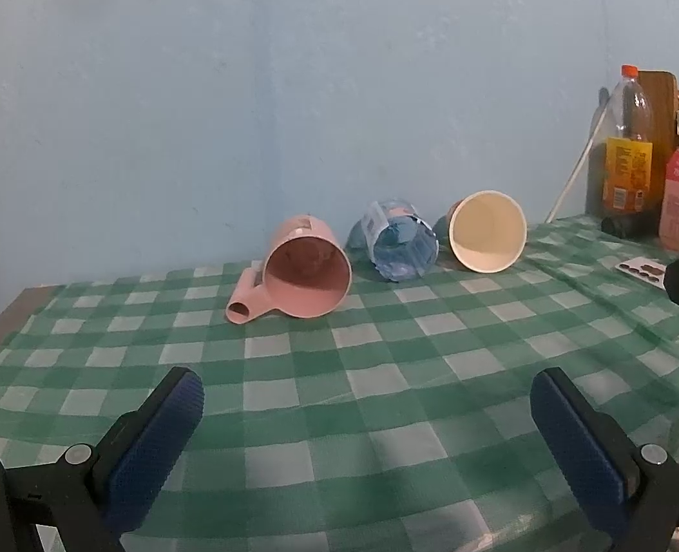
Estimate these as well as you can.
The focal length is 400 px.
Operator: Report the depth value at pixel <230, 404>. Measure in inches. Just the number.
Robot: 9.3
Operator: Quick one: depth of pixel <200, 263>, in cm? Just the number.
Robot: 47.0
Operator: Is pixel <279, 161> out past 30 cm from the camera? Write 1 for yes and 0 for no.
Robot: 1
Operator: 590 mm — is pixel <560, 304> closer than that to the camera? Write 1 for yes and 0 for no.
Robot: 1
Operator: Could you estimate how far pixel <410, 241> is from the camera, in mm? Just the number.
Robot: 381
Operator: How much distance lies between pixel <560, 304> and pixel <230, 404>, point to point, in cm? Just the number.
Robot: 29.1
